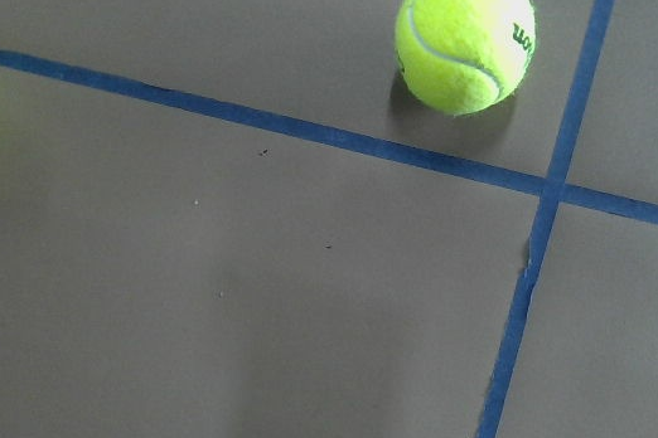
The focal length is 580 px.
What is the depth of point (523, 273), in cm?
31.4
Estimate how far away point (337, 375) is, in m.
0.325
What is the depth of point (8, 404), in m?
0.345
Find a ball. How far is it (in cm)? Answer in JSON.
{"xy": [465, 44], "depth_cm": 25.2}
